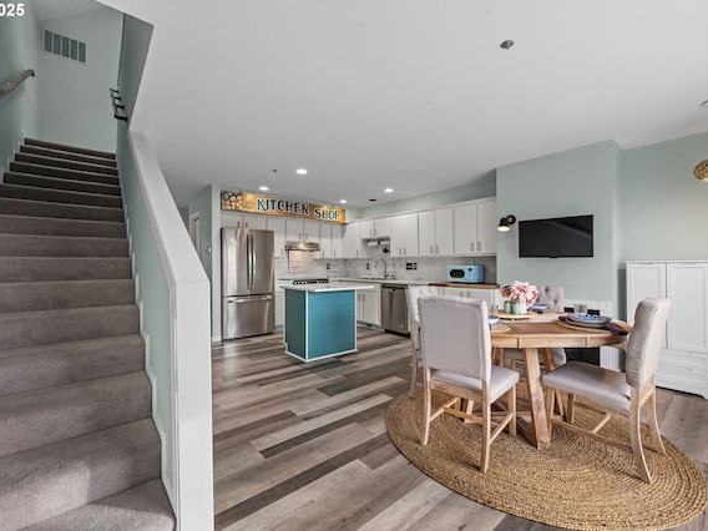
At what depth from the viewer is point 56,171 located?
364cm

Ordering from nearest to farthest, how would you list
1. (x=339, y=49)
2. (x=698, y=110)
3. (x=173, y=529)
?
(x=173, y=529) < (x=339, y=49) < (x=698, y=110)

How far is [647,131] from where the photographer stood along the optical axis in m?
3.18

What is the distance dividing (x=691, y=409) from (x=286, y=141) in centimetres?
451

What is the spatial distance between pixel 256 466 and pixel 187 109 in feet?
9.15

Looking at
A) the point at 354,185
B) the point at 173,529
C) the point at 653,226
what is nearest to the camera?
the point at 173,529

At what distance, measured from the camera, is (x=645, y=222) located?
3.54 metres

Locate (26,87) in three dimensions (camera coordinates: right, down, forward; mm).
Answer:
(-4227, -2302, 4429)

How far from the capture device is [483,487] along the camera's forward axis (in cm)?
182

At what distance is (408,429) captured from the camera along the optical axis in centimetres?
248

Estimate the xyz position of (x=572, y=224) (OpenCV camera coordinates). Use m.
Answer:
(2.45, -0.45, 3.58)

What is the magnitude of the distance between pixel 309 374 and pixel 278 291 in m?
2.70

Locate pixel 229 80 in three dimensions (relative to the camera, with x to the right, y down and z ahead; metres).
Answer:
(-0.88, -1.32, 2.38)

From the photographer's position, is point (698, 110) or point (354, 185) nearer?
point (698, 110)

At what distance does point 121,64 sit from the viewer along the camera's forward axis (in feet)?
12.8

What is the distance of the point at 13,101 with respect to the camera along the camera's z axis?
3.75 metres

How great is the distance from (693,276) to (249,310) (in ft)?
18.7

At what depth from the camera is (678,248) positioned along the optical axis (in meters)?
3.34

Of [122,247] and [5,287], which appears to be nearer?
[5,287]

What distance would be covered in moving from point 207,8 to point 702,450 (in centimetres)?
401

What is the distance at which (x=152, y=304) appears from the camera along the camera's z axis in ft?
6.11

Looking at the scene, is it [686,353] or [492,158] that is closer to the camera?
[686,353]

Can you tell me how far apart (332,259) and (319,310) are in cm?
334
